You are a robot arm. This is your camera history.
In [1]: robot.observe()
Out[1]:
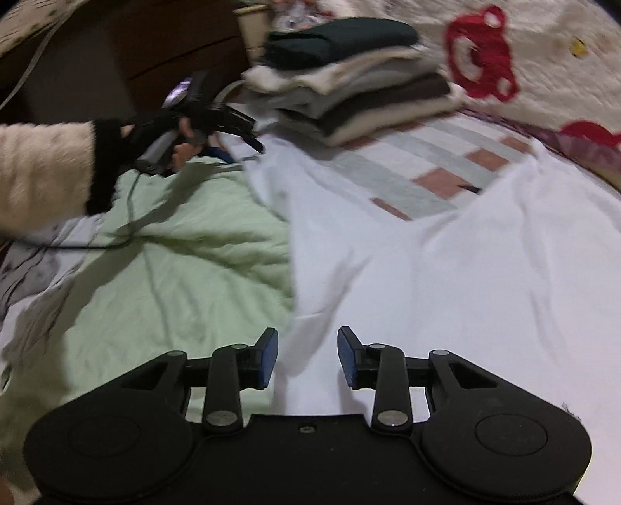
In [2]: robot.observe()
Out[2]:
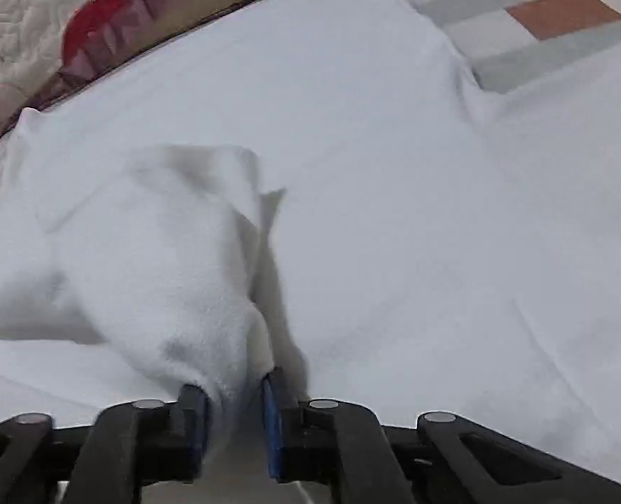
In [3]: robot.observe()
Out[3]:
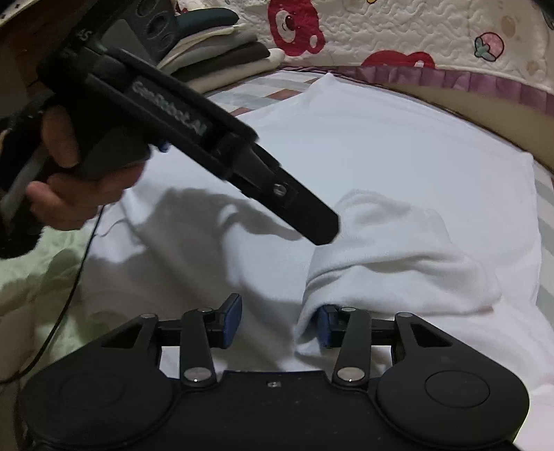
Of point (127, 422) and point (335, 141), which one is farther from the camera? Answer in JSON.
{"estimate": "point (335, 141)"}
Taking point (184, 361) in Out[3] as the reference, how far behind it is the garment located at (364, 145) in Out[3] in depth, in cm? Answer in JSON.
{"estimate_cm": 29.7}
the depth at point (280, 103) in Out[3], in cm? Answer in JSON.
{"estimate_cm": 47.3}
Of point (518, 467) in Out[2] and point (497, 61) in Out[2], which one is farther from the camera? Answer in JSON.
{"estimate": "point (497, 61) in Out[2]"}
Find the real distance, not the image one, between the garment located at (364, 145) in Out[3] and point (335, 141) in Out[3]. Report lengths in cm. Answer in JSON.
{"estimate_cm": 4.4}
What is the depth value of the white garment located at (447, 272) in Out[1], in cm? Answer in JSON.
{"estimate_cm": 23.2}
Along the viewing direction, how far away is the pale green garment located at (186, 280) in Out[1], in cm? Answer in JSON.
{"estimate_cm": 29.8}
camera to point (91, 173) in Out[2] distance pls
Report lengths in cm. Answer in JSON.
{"estimate_cm": 40.9}
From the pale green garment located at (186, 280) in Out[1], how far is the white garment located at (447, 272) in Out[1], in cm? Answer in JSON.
{"estimate_cm": 26.2}
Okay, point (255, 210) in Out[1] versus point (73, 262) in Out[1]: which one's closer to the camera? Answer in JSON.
{"estimate": "point (255, 210) in Out[1]"}
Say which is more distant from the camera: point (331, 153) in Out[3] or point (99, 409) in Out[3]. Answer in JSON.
{"estimate": "point (331, 153) in Out[3]"}
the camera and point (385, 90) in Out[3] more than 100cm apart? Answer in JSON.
{"estimate": false}
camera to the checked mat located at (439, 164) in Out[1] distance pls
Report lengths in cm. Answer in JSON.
{"estimate_cm": 36.4}
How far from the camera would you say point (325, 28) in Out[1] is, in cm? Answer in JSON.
{"estimate_cm": 34.8}
